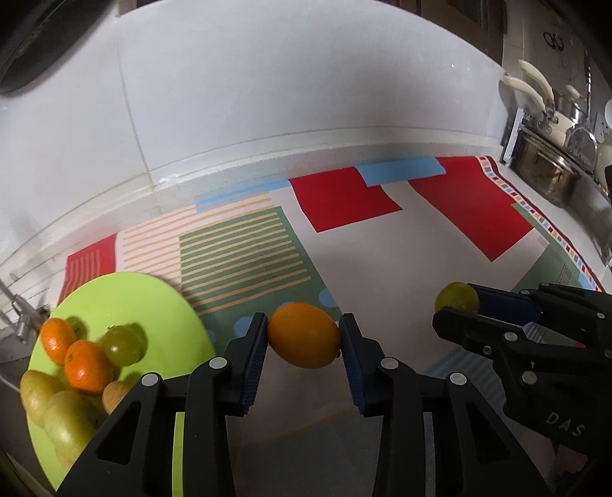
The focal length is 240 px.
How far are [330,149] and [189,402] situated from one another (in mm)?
271

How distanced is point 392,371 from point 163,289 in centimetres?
15.3

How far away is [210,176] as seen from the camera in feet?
0.735

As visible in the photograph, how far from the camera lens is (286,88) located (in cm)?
19.8

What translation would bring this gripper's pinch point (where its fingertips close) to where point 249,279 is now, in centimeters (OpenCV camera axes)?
(-4.1, -2.0, 4.8)

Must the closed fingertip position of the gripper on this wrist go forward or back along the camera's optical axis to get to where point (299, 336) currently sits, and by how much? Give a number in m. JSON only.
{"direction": "back", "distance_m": 0.027}

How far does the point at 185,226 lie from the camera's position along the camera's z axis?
0.215 metres

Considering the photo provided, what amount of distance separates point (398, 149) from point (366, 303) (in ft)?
0.791

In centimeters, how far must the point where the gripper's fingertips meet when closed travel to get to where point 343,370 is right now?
4.0

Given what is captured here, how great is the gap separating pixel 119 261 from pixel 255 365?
7.82 inches

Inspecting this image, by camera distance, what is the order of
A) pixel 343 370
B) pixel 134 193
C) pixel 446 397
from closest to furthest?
pixel 446 397
pixel 343 370
pixel 134 193

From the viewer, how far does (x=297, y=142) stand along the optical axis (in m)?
0.247

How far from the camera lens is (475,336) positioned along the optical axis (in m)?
0.087

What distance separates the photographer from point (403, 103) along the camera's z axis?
252 mm

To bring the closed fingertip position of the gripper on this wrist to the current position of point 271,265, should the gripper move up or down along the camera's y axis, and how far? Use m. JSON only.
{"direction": "up", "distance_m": 0.031}

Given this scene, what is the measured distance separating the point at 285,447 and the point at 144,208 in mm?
254

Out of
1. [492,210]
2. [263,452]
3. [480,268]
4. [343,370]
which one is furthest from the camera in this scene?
[492,210]

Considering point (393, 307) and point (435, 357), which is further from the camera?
point (393, 307)

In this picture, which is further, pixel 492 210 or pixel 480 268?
pixel 492 210

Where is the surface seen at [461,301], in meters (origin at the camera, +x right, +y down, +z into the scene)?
(0.089, 0.023, 0.109)

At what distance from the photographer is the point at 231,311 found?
160 millimetres

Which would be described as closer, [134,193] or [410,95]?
[134,193]

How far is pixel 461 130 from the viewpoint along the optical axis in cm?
31.9

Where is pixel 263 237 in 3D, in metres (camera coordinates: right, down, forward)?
(-0.036, -0.020, 0.208)

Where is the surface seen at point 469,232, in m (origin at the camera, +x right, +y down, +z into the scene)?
(0.187, -0.031, 0.214)

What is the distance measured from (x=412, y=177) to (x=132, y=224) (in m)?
0.355

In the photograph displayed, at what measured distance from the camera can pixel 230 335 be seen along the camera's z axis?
0.482 feet
